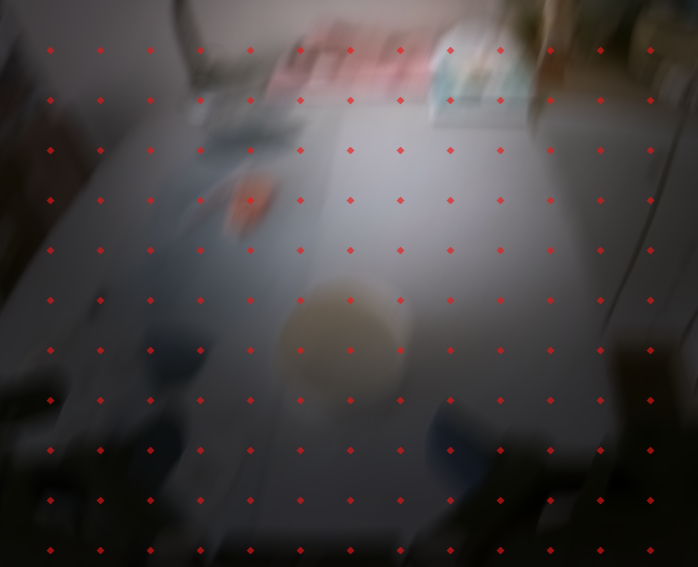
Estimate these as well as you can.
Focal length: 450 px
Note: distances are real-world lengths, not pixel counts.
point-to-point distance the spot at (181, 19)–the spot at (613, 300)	119 cm
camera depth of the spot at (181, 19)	75 cm
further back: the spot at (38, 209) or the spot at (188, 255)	the spot at (38, 209)
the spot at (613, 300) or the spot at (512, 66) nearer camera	the spot at (512, 66)
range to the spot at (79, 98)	110 cm
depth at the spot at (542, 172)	57 cm
